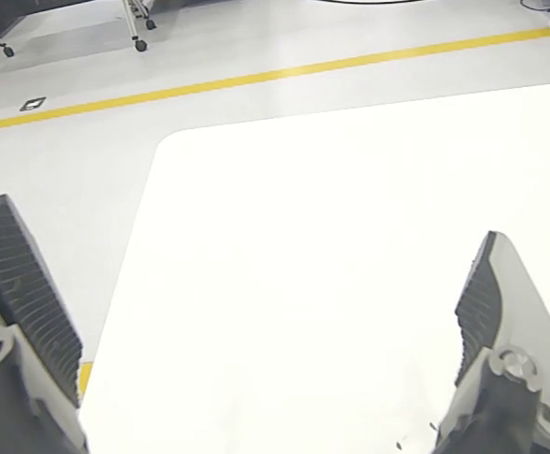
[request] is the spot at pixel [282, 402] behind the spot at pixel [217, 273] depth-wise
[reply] No
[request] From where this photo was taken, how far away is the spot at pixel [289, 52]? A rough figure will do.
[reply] ~2.12 m
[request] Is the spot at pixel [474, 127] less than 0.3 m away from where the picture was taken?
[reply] No
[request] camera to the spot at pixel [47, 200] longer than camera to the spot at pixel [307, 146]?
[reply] Yes
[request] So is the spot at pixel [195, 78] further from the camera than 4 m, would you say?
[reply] No
